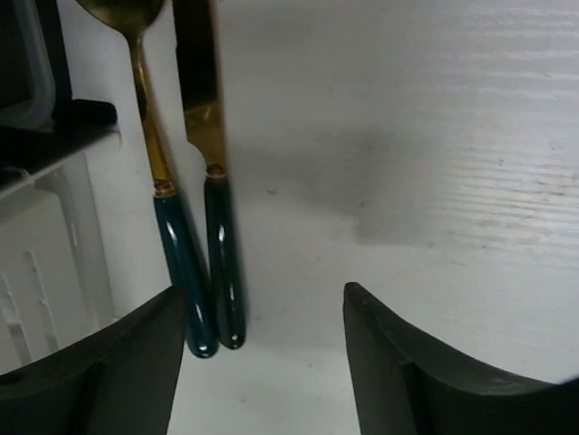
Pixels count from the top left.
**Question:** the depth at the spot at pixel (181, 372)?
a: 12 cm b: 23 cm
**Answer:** b

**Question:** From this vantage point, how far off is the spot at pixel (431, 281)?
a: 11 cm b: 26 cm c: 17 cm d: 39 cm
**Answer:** c

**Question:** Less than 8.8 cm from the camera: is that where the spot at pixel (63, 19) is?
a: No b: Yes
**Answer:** a

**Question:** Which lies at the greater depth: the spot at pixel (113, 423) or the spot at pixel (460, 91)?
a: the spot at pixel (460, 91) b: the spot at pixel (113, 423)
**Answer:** a

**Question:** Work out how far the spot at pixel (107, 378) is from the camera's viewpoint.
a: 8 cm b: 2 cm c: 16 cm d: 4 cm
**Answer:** a

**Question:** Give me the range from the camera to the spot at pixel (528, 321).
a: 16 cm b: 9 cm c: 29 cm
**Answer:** a

